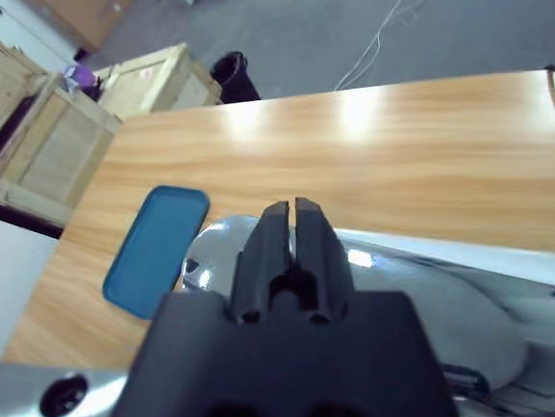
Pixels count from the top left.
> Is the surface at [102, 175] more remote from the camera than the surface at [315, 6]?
Nope
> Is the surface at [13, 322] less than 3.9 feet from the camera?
Yep
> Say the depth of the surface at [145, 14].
Roughly 11.1 feet
